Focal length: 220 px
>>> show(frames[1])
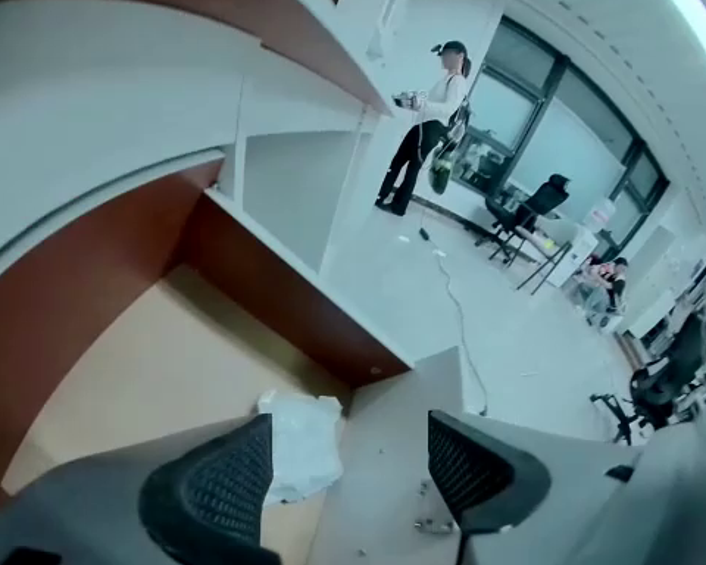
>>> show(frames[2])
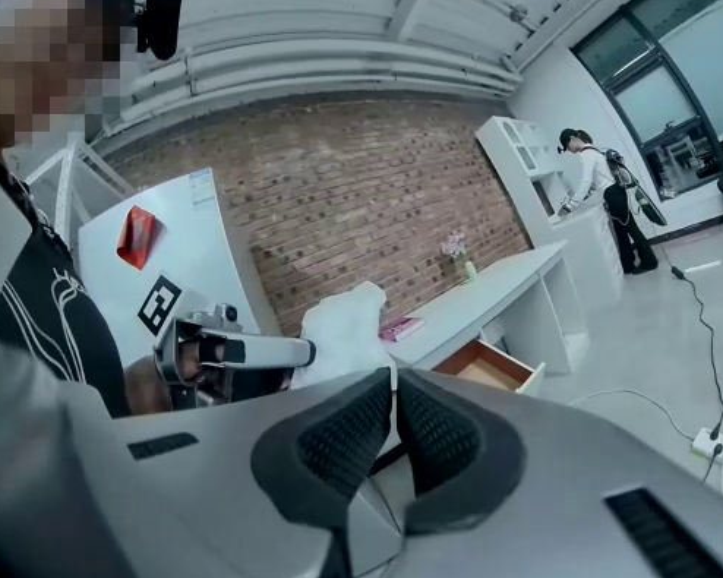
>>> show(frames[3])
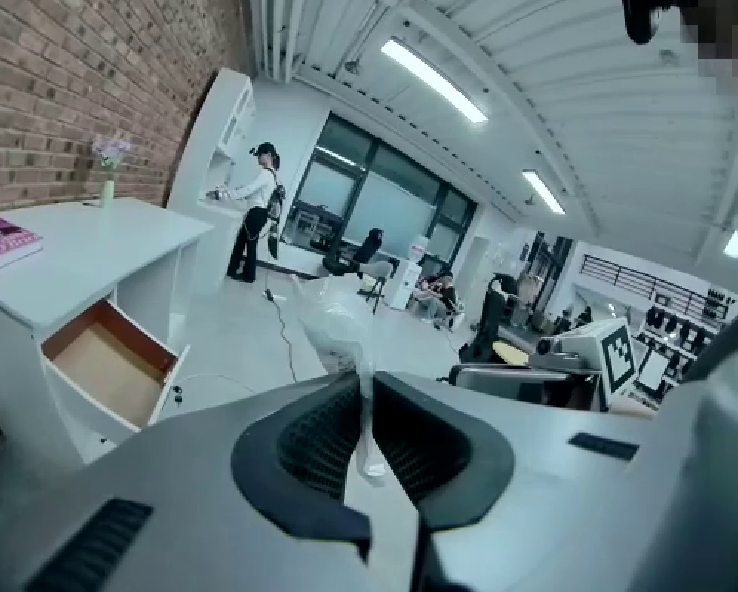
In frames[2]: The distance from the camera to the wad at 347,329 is 0.22 meters.
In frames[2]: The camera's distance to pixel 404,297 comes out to 1.41 meters.
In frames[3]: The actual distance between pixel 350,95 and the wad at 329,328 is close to 3.86 meters.
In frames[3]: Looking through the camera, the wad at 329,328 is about 0.11 meters away.
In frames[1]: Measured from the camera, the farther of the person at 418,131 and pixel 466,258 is pixel 466,258.
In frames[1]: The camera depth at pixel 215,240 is 0.19 meters.
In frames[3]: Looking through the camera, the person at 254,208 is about 2.11 meters away.
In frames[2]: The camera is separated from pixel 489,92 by 1.97 meters.
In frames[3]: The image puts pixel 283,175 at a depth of 2.81 meters.
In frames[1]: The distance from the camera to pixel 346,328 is 0.23 meters.
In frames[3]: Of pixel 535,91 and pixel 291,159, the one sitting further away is pixel 291,159.
